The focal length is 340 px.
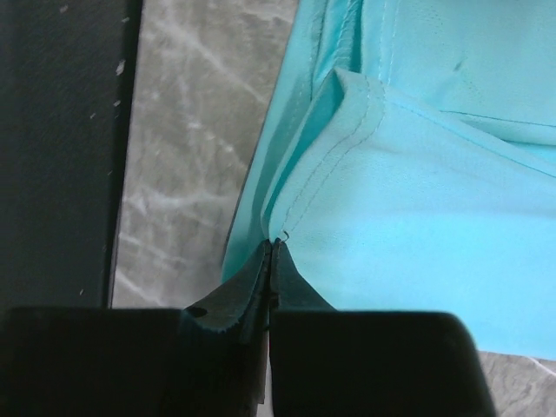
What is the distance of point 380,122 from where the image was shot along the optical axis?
0.133 metres

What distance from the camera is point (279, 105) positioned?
137 mm

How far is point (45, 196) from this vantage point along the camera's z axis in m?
0.138

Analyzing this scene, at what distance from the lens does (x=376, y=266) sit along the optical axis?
162 mm

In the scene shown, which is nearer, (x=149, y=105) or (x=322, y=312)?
(x=322, y=312)

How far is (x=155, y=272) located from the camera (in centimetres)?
16.3

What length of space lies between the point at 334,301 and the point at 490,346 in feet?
0.349

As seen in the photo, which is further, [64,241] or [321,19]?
[64,241]

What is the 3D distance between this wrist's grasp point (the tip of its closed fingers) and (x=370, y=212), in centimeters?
4.6

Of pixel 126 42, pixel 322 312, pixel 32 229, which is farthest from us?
pixel 32 229

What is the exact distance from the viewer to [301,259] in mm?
155

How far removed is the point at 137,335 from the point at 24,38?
0.425 feet

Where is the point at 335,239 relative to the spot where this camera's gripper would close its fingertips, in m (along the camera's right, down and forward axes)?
(0.028, -0.004, 0.003)

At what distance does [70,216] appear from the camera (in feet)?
0.470

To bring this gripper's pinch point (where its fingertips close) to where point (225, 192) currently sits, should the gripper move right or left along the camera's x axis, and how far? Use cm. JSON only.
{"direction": "left", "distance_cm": 2.1}

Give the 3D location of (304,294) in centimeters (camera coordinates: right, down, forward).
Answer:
(0.5, 2.3, 8.8)

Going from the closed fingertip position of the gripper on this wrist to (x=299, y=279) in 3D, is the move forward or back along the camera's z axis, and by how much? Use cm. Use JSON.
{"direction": "back", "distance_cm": 4.9}

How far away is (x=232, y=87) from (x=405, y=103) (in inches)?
2.66

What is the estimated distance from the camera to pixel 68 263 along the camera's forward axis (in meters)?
0.153

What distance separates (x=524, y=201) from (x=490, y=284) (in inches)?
1.88

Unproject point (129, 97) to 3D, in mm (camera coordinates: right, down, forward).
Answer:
(-59, -41, 128)

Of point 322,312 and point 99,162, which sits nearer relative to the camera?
point 322,312

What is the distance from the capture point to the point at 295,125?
13.7 centimetres

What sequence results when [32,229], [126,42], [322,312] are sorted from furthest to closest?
1. [32,229]
2. [126,42]
3. [322,312]

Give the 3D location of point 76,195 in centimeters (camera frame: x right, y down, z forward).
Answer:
(-8.6, -0.5, 14.0)

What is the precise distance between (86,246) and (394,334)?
0.505 feet
